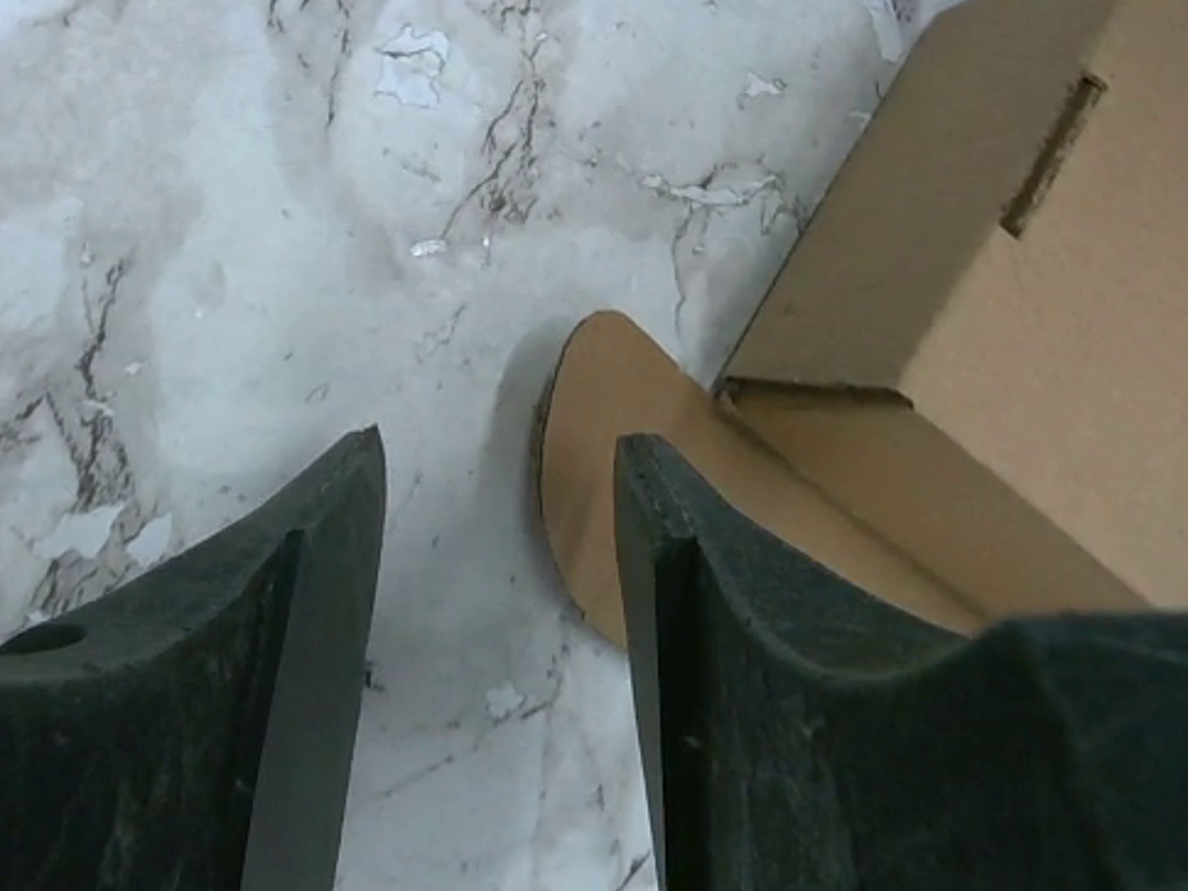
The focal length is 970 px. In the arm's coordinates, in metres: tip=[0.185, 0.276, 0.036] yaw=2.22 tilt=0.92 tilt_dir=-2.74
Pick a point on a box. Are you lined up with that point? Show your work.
Box: pixel (1032, 344)
Where the gripper would land, going straight down: (460, 433)
Offset right in the picture: about 0.073 m
Offset up in the picture: about 0.016 m
Picture right, in the arm's axes = (cos(yaw), sin(yaw)) = (cos(2.22), sin(2.22)) = (-0.605, 0.797)
Picture up, in the arm's axes = (-sin(yaw), cos(yaw)) = (-0.797, -0.605)
Move = offset right * picture right + offset up * picture up = 0.073 * (-0.605, 0.797) + 0.016 * (-0.797, -0.605) = (-0.057, 0.049) m
Target = tip + move = (0.185, 0.276) + (-0.057, 0.049) = (0.128, 0.325) m
Distance to move = sqrt((-0.057)^2 + 0.049^2) = 0.075 m
Lined up (within 0.02 m)? 0.075 >= 0.02, so no
